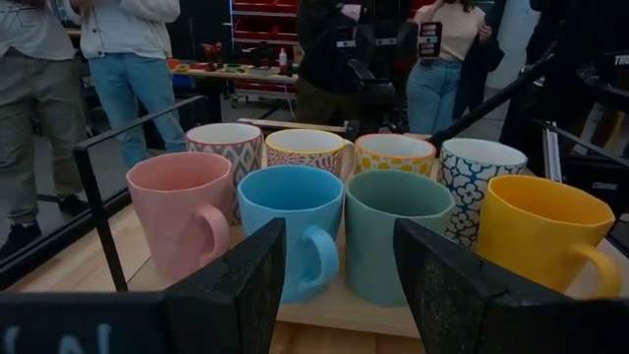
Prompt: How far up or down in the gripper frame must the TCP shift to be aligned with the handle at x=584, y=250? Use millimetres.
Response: Down by 73 millimetres.

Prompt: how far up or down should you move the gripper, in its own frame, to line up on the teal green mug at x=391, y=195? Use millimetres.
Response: Down by 65 millimetres.

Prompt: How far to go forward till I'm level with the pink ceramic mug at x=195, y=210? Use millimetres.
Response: About 146 millimetres.

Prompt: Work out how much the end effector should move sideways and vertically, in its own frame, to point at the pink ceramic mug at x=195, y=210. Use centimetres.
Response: Left by 11.4 centimetres, down by 6.1 centimetres.

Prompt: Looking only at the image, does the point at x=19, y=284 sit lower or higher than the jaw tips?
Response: Lower.

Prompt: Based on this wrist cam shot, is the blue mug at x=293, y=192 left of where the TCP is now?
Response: Yes.

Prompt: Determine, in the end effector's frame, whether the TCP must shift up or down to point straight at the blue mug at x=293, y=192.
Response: Down.

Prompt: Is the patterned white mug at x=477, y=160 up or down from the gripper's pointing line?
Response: Down.

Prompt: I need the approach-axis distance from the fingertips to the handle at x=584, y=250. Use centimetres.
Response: About 10.5 centimetres.

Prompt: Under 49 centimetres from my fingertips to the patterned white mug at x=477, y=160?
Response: Yes.

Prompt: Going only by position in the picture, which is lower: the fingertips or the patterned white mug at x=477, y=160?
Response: The fingertips.

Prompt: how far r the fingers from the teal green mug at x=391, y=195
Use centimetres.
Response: About 21.2 centimetres.

